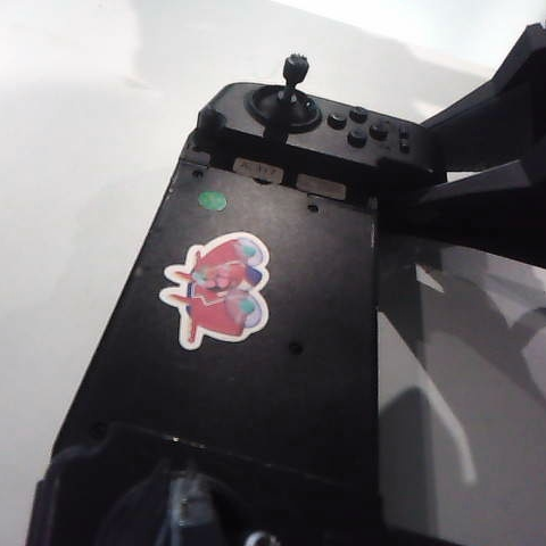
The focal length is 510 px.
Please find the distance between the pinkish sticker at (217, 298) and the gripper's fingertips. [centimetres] Distance is 7.0 cm.
